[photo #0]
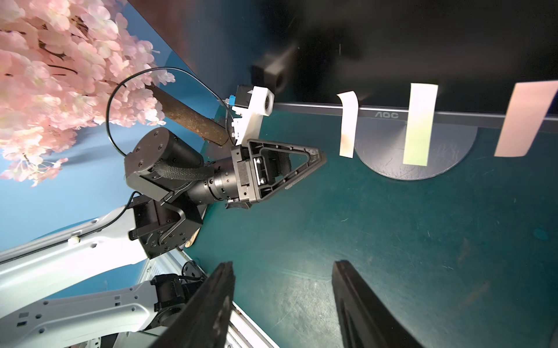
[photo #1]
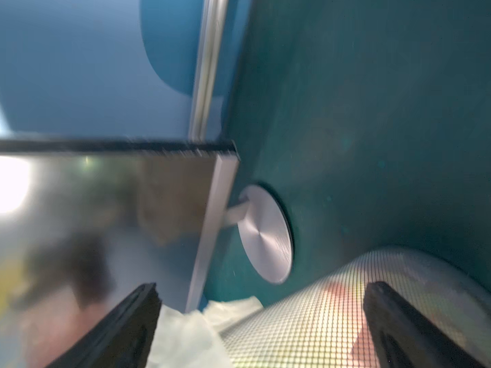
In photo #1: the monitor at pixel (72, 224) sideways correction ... left 13.6 centimeters
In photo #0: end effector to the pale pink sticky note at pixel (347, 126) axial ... 17.1 centimeters
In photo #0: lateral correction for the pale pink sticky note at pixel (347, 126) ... right
